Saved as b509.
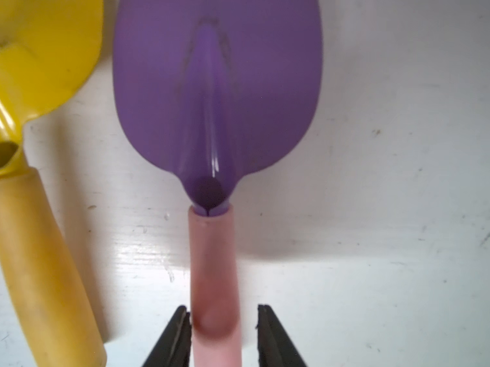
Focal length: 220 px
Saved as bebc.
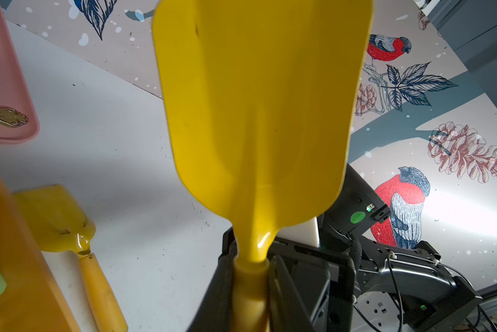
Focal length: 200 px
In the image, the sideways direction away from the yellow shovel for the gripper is right.
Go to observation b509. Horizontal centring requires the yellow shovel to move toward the right.
